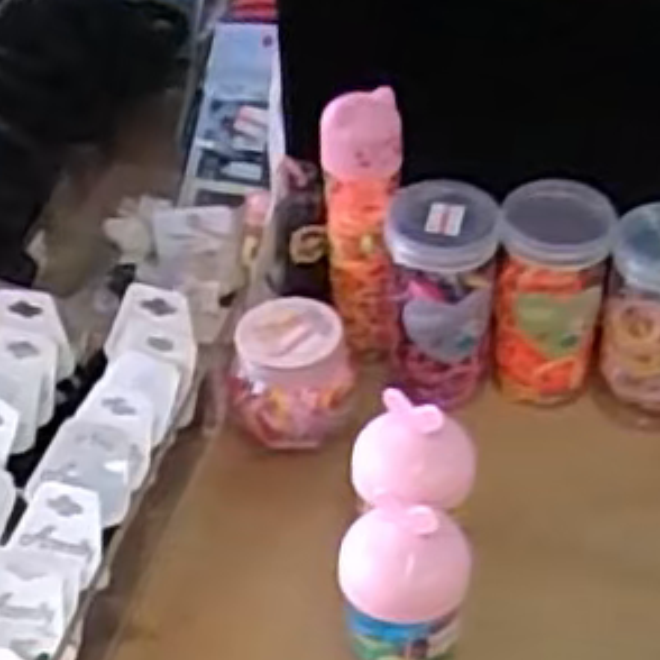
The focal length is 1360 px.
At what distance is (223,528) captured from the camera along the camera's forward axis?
665mm

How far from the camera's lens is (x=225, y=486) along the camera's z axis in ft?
2.249

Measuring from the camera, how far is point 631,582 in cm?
62.1

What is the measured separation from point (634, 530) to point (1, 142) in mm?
419

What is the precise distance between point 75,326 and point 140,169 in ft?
0.430

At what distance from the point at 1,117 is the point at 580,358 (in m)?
0.360

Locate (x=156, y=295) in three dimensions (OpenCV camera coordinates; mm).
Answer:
(-84, -16, 681)

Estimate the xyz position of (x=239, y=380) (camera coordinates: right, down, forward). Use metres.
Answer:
(-0.045, 0.026, 0.691)

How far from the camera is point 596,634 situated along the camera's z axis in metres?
0.595

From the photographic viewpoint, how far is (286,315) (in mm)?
685

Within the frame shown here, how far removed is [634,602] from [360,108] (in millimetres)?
264

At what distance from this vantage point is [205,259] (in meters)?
0.762

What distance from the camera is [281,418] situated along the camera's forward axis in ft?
2.230

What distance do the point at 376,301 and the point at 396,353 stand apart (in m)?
0.030

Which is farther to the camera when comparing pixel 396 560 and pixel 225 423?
pixel 225 423

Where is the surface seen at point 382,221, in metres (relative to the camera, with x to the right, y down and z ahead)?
(0.027, -0.054, 0.684)

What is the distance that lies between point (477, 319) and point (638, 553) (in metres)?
0.140

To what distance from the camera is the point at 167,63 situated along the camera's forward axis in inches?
34.81

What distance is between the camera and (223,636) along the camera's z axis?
2.016 ft
